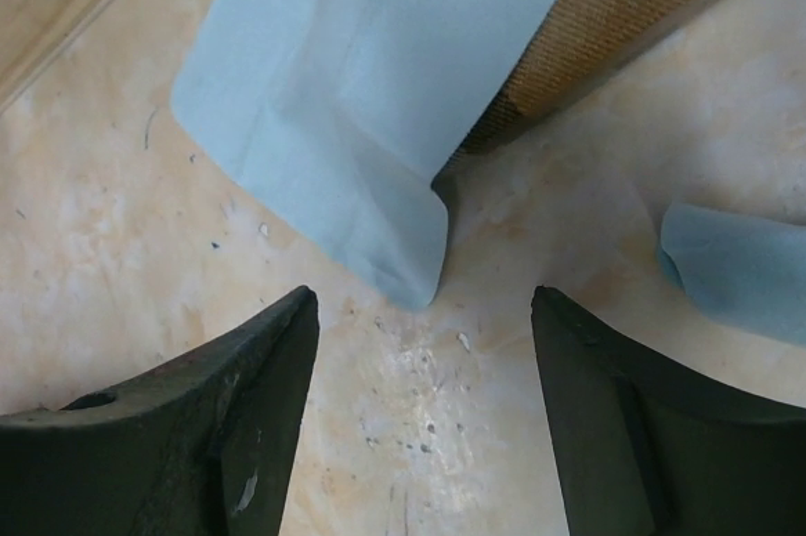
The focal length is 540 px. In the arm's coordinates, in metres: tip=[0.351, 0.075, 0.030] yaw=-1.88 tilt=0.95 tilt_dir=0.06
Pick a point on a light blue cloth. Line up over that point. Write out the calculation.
Light blue cloth: pixel (797, 285)
Where the gripper would land: (455, 290)
Offset right in the picture: about 0.085 m
Offset up in the picture: about 0.009 m
Picture right, in the arm's axes = (cos(yaw), sin(yaw)) = (cos(-1.88), sin(-1.88)) = (-0.304, -0.953)
Picture up, in the arm's axes = (-sin(yaw), cos(yaw)) = (0.953, -0.304)
Move = offset right * picture right + offset up * picture up = 0.085 * (-0.304, -0.953) + 0.009 * (0.953, -0.304) = (-0.017, -0.084) m
Goal = tip + move = (0.351, 0.075) + (-0.017, -0.084) = (0.334, -0.009) m
Distance to move = sqrt((-0.017)^2 + (-0.084)^2) = 0.086 m
Already lined up (within 0.02 m)? 0.086 >= 0.02, so no
